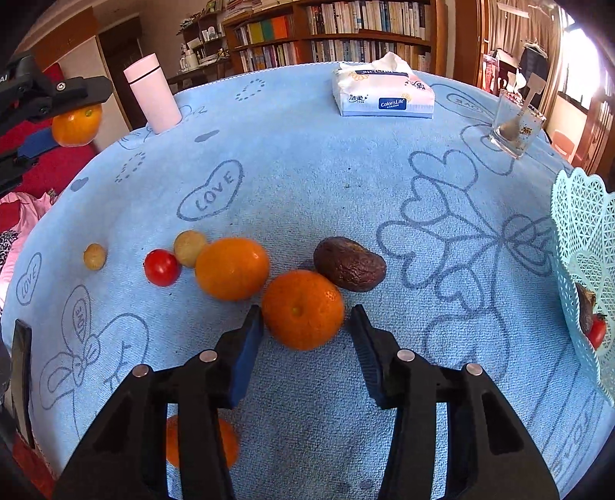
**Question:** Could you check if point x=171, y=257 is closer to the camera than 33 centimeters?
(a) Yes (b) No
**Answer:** a

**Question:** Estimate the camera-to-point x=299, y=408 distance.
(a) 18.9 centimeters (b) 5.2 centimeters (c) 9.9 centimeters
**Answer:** c

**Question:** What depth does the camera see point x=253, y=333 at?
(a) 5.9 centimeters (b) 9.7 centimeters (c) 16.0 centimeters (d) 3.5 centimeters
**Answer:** b

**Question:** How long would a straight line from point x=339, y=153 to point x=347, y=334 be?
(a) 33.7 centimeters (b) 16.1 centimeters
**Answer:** b

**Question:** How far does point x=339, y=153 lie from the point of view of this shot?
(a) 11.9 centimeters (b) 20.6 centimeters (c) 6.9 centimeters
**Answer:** b

